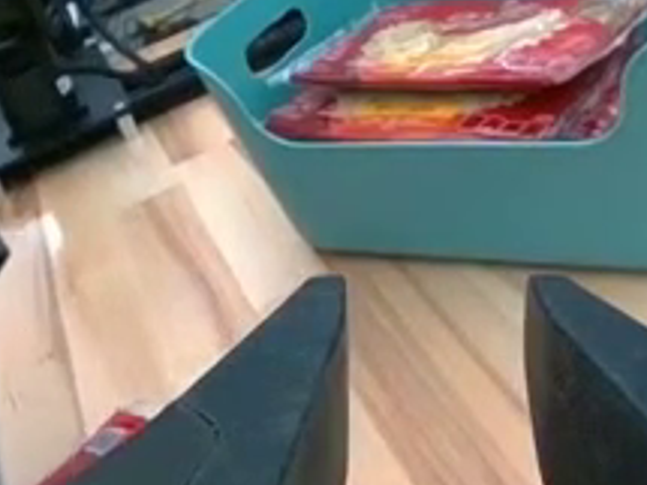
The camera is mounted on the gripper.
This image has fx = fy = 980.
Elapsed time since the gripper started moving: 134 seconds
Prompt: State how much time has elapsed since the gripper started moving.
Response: 134 seconds

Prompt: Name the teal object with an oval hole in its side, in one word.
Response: Basket

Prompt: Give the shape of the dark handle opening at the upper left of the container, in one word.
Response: Oval

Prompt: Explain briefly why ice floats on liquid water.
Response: Ice floats because it is less dense than liquid water.

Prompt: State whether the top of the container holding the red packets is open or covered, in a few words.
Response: It is open.

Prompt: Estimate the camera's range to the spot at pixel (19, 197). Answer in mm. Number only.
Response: 674

